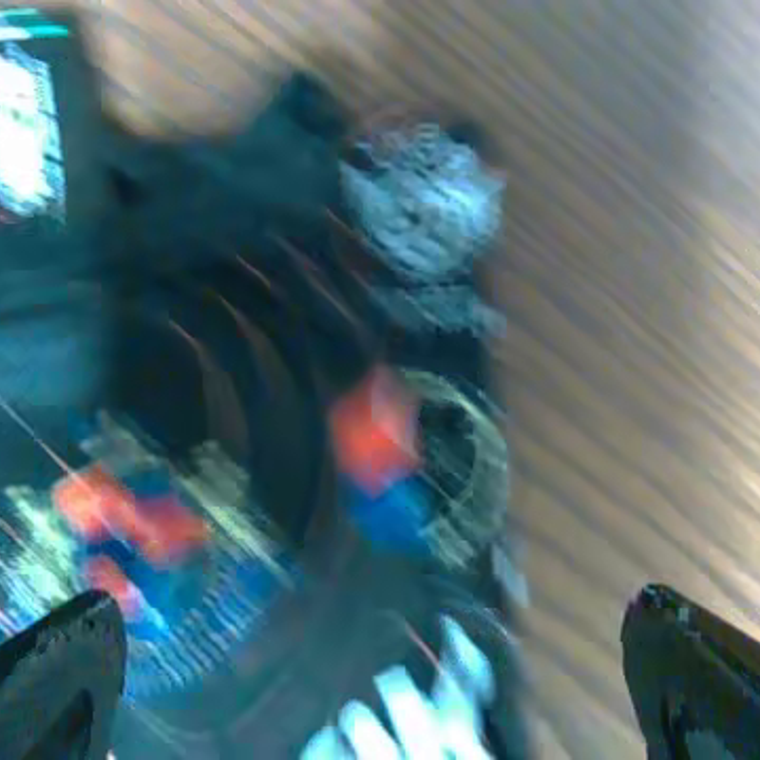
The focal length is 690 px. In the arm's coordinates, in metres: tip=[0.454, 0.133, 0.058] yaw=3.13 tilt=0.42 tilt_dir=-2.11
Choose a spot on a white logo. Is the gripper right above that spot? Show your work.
White logo: pixel (7, 81)
Spot straight below the gripper: (318, 513)
Gap right in the image ≈ -0.061 m
Gap up in the image ≈ 0.087 m
Image right, in the arm's axes = (cos(yaw), sin(yaw)) = (cos(3.13), sin(3.13)) = (-1.000, 0.012)
Image up, in the arm's axes = (-sin(yaw), cos(yaw)) = (-0.012, -1.000)
Move = gap right × image right + gap up × image up = -0.061 × (-1.000, 0.012) + 0.087 × (-0.012, -1.000) = (0.060, -0.088) m
Target = tip + move = (0.454, 0.133) + (0.060, -0.088) = (0.514, 0.045) m
Length of the move = √(0.060² + (-0.088)²) = 0.107 m
Lined up (within 0.02 m)? 0.107 ≥ 0.02, so no
